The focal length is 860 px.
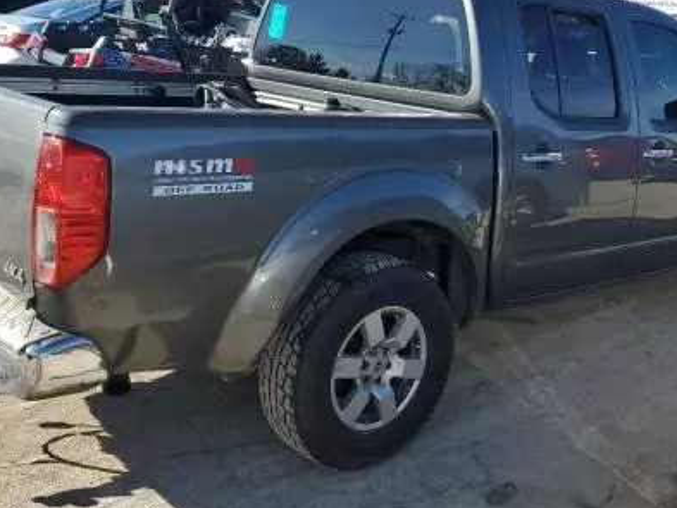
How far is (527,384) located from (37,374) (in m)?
2.39

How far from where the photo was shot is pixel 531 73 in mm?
3722

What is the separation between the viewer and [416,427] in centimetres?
351

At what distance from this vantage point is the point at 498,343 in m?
4.64

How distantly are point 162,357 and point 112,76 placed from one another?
1966 mm

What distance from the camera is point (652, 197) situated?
432 cm

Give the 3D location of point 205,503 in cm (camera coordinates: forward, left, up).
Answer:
(317, 47, -90)

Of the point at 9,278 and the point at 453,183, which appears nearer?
the point at 9,278

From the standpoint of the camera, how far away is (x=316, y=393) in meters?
3.12

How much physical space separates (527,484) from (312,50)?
2382mm

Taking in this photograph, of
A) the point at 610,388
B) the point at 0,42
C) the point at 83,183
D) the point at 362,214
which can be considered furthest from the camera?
the point at 0,42

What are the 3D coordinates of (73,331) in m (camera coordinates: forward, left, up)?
(2.69, 0.80, -0.23)

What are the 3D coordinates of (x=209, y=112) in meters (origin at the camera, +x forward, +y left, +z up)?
(2.75, 0.41, 0.45)

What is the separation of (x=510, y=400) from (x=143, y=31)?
773cm

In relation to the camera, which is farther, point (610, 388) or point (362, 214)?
point (610, 388)

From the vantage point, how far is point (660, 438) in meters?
3.71

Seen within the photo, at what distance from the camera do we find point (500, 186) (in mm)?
3580

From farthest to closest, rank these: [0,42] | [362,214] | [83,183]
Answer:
1. [0,42]
2. [362,214]
3. [83,183]

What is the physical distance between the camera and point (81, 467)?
3374 mm

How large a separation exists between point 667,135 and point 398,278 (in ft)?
6.45

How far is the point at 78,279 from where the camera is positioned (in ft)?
8.59

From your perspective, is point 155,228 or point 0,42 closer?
point 155,228

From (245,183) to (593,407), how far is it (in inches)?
83.6
